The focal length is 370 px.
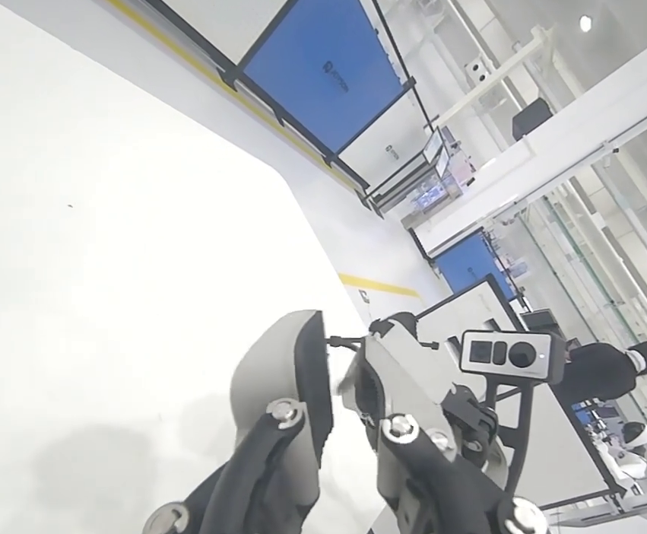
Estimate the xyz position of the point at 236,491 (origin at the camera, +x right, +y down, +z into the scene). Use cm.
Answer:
(-1.9, 4.7, 6.7)

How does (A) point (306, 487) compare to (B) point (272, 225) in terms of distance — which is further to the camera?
(B) point (272, 225)

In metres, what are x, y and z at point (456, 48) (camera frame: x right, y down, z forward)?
(1.373, -2.211, 3.987)

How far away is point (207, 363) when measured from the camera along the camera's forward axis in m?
0.30

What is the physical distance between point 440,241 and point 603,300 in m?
2.21

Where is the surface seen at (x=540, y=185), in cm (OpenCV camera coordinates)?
(162.8, -60.7, 268.9)

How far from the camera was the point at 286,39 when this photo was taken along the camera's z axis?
7.556 ft

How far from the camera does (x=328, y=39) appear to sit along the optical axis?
2.37 m

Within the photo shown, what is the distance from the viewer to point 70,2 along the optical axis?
1627mm

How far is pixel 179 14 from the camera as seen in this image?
208.2 centimetres

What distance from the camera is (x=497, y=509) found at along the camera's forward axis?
0.06 meters

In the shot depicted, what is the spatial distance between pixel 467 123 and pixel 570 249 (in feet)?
5.85

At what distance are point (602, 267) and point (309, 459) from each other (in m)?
4.75

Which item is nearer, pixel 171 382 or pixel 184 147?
pixel 171 382

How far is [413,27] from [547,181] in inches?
96.77

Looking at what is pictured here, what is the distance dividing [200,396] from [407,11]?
483.1 cm

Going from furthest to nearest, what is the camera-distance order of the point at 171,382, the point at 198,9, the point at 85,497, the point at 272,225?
the point at 198,9, the point at 272,225, the point at 171,382, the point at 85,497

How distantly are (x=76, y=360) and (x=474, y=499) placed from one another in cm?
24.4

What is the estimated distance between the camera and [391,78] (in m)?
2.70

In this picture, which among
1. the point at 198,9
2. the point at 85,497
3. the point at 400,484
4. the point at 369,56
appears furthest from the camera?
the point at 369,56

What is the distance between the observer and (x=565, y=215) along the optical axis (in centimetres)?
387.1

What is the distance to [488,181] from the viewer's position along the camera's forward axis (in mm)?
2910

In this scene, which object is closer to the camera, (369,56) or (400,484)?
(400,484)
